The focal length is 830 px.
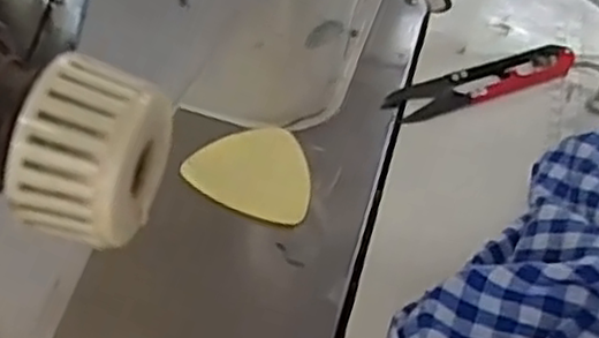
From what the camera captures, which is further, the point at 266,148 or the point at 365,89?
the point at 365,89

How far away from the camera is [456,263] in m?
0.372

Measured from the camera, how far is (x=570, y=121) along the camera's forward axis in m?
0.417

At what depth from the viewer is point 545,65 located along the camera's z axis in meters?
0.432

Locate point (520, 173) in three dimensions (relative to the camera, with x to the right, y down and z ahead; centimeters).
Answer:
(10.2, 0.2, 39.4)

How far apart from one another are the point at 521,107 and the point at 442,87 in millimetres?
40

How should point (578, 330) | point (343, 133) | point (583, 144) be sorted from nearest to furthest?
point (578, 330) < point (583, 144) < point (343, 133)

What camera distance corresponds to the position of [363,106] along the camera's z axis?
39.8 cm

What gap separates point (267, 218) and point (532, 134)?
0.479 feet

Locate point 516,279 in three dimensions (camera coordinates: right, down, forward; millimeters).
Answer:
(67, 34, 262)

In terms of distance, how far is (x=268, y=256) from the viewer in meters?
0.333

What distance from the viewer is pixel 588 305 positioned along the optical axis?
261 mm

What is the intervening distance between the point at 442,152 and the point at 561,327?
148mm

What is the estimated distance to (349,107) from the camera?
393mm

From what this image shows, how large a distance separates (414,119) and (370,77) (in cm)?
3.1

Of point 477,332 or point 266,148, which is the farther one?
point 266,148

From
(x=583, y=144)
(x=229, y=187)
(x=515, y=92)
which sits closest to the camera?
(x=583, y=144)

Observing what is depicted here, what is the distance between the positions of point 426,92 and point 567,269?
0.565 ft

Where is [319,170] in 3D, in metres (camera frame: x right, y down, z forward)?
(0.009, 0.000, 0.366)

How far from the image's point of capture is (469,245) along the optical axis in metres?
0.377

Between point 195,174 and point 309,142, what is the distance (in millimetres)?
58

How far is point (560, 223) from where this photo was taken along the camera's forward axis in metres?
0.281

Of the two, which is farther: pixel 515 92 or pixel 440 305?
pixel 515 92
